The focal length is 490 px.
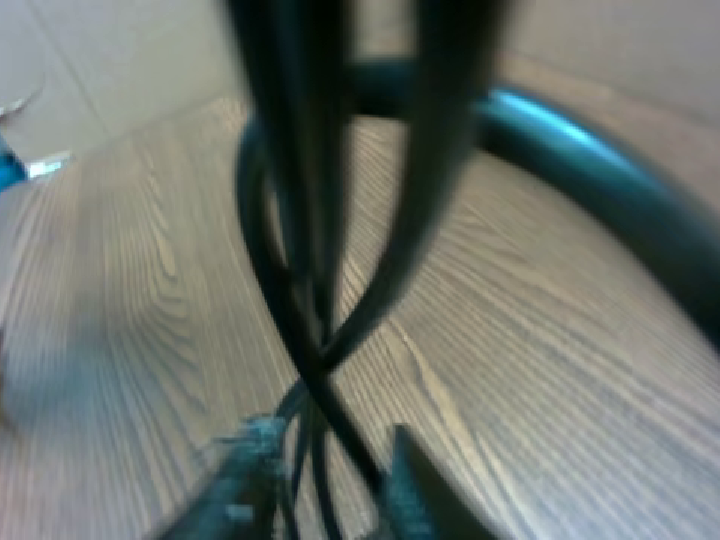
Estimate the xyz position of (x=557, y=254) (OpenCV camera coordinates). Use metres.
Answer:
(0.162, -0.013, 0.406)

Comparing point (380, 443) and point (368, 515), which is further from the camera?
point (380, 443)

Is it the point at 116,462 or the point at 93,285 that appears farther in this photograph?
the point at 93,285

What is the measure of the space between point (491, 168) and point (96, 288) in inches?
17.54

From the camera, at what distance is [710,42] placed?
460 mm

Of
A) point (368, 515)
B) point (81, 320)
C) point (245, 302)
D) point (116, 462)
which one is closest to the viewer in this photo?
point (368, 515)

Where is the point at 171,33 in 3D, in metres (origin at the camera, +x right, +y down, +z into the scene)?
(-0.314, -0.394, 0.793)

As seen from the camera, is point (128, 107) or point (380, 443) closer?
point (380, 443)

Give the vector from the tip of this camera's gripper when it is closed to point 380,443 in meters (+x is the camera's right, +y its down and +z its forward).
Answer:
(0.017, 0.079, 0.226)

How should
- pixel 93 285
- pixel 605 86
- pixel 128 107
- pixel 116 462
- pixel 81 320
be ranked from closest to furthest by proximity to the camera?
pixel 116 462
pixel 81 320
pixel 93 285
pixel 605 86
pixel 128 107

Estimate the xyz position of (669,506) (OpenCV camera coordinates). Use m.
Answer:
(0.162, 0.124, 0.260)

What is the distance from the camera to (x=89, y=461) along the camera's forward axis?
0.36 meters

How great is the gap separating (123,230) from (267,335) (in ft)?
1.01

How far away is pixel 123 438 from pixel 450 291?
28.4 cm

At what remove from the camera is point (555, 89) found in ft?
1.98

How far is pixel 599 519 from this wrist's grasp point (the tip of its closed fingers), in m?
0.23

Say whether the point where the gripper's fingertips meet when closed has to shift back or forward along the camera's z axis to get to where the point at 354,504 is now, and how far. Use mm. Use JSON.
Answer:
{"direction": "back", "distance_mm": 32}

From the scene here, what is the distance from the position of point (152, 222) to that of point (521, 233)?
0.43m

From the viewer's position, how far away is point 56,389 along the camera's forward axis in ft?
1.39

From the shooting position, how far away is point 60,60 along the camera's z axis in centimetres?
74.3

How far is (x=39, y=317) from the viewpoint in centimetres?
51.1

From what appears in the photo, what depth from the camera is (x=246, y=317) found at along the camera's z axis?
436 millimetres

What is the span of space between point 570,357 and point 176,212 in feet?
1.57

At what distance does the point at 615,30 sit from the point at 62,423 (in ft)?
2.22

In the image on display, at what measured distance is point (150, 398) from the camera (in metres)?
0.39

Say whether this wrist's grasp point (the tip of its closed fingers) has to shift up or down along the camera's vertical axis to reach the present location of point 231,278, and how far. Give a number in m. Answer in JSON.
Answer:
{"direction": "up", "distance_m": 0.026}

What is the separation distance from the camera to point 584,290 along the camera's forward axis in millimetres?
374
